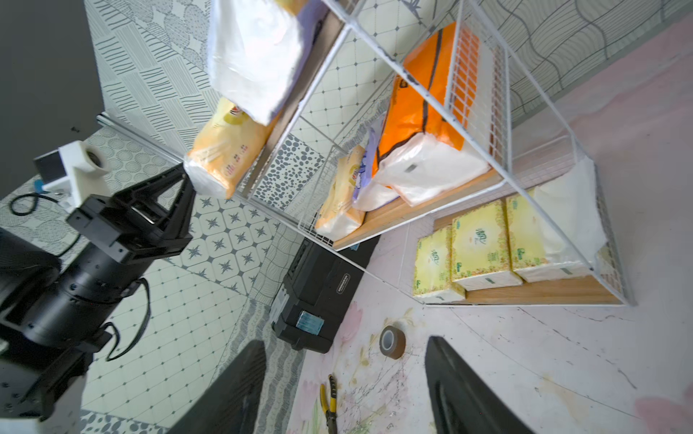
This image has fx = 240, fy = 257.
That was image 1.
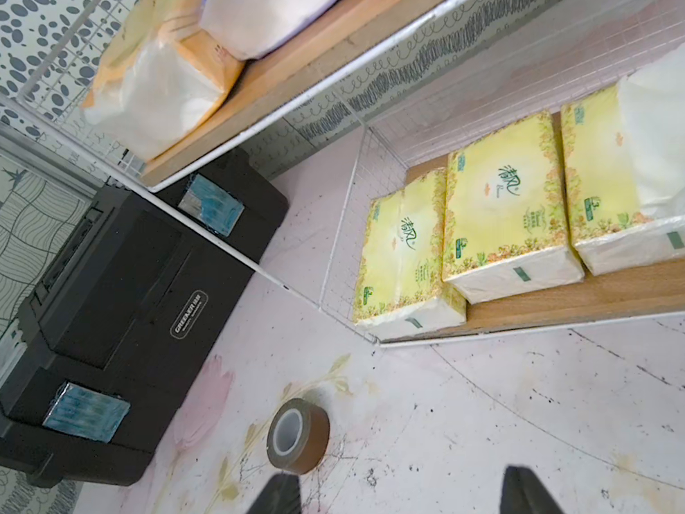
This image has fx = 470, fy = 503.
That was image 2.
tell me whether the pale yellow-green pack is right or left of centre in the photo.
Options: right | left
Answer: right
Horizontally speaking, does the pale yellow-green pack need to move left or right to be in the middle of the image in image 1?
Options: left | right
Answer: left
